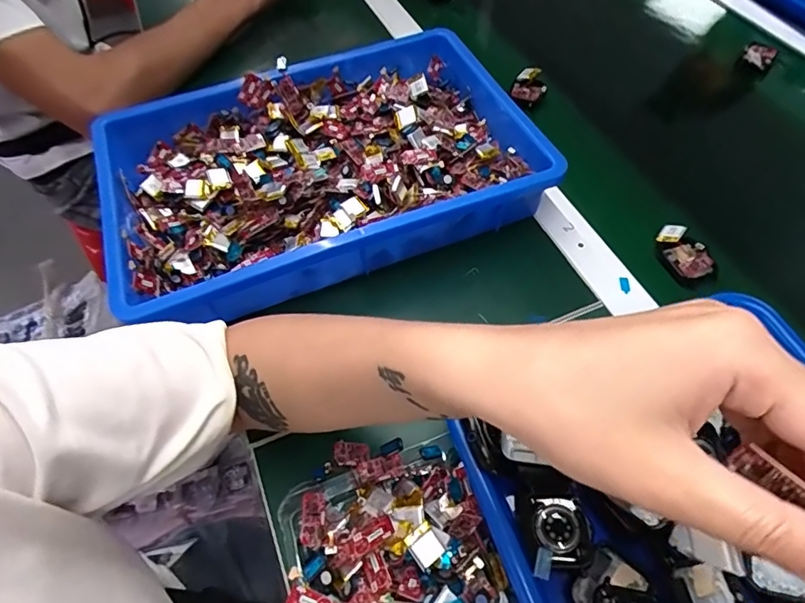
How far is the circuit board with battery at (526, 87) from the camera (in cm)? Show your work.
Edges: (541, 69), (513, 99)
Actual span ≈ 4.7 cm
Span in pixels = √((541 − 513)² + (99 − 69)²) = 41 px
Focal length ≈ 510 px
Depth = focal length × actual span / span in pixels = 510 × 4.7 / 41 = 58.5 cm
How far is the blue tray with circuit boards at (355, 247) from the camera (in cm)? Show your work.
Edges: (107, 283), (567, 161)
Actual span ≈ 45.0 cm
Span in pixels = √((567 − 107)² + (283 − 161)²) = 476 px
Depth = focal length × actual span / span in pixels = 510 × 45.0 / 476 = 48.2 cm
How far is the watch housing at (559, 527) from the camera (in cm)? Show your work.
Edges: (520, 529), (590, 529)
Actual span ≈ 4.0 cm
Span in pixels = 590 − 520 = 70 px
Depth = focal length × actual span / span in pixels = 510 × 4.0 / 70 = 29.1 cm
